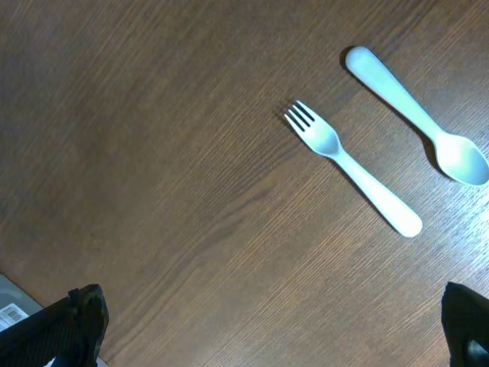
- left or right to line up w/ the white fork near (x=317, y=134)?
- Right
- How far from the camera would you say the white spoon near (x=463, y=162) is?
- 0.283 metres
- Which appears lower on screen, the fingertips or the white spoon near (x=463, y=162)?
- The fingertips
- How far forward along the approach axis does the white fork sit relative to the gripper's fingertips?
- 0.212 metres
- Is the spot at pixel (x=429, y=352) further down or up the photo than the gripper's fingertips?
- Down
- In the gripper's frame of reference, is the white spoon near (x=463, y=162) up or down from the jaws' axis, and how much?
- Down by 0.031 metres
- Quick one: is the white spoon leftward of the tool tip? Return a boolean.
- False
